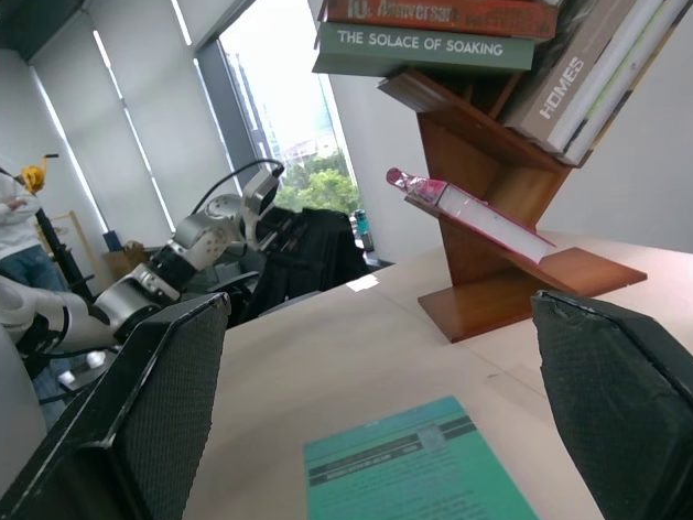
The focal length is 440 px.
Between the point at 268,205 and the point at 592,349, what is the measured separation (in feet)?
1.744

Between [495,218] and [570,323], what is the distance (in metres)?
0.404

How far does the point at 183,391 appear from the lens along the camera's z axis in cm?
7.4

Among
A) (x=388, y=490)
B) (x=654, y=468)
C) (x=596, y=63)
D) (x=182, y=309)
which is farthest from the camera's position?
(x=596, y=63)

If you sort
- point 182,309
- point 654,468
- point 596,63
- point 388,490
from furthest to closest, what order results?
point 596,63, point 388,490, point 182,309, point 654,468

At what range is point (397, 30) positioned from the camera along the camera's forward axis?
17.59 inches

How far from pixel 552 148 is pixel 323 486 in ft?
1.460

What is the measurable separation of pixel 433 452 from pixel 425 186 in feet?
0.875

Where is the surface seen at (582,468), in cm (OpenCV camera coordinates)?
(4.3, 3.8, 8.0)

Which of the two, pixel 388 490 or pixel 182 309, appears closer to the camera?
pixel 182 309

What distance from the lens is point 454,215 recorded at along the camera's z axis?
45.4 cm

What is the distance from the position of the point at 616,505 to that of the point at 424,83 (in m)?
0.502

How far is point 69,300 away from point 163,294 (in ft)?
0.333

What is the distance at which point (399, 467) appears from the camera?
1.237ft

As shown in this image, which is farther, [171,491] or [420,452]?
[420,452]

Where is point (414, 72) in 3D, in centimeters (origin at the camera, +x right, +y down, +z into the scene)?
(7.8, -21.4, 49.8)

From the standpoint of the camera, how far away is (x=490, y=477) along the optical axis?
342mm

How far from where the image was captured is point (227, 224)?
55.9cm

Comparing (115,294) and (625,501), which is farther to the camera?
(115,294)

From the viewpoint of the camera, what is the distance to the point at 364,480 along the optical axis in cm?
37.4

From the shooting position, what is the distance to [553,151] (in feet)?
1.719

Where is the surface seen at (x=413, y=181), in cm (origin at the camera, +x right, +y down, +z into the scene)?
(8.2, -9.6, 53.6)

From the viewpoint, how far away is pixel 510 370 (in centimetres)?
47.5
